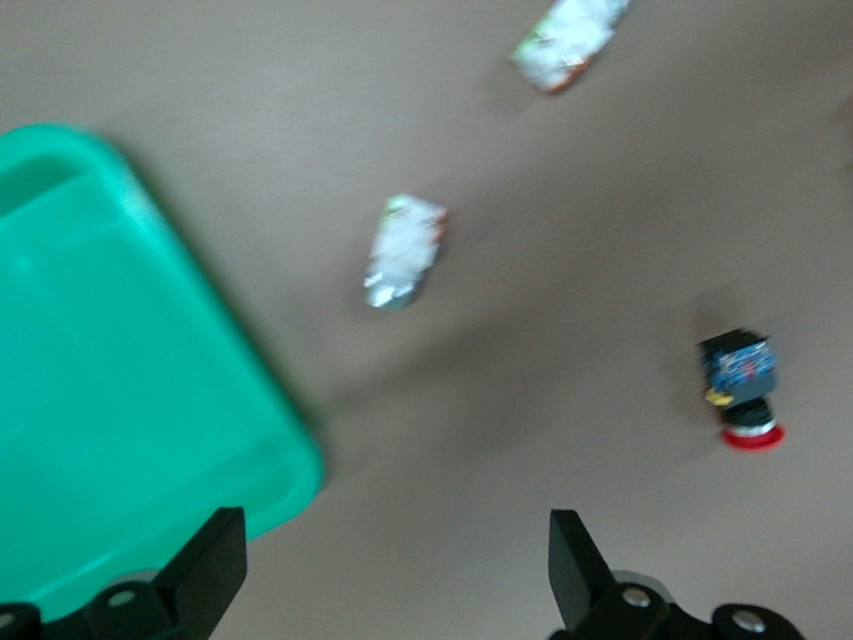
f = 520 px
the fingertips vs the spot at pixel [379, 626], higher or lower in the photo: Higher.
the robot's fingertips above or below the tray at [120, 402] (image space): Below.
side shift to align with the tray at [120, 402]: 192 mm left.
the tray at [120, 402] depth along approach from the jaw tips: 170 mm.
